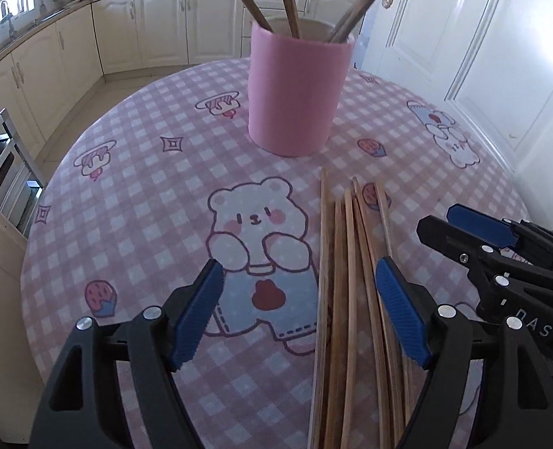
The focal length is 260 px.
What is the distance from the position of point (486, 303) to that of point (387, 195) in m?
0.145

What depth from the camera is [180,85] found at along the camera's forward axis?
27.9 cm

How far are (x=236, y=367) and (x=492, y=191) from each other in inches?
12.49

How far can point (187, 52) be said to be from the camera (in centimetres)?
146.7

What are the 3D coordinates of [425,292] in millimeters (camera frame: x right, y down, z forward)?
(56, 28, 84)

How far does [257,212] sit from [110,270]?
120 mm

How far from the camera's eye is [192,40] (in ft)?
4.540

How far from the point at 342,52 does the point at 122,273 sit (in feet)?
0.713

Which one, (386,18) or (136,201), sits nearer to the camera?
(136,201)

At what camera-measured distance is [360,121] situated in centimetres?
26.4

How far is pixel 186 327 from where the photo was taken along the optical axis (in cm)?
8.0

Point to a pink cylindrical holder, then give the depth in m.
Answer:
(300, 91), 0.166 m

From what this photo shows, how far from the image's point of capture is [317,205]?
0.198m

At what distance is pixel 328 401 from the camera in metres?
0.123

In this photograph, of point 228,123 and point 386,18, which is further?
point 386,18

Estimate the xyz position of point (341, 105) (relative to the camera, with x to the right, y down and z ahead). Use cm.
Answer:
(7.8, -14.3, 27.9)

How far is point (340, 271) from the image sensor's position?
168 millimetres

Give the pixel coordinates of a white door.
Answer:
(518,43)

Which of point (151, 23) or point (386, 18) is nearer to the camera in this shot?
point (386, 18)
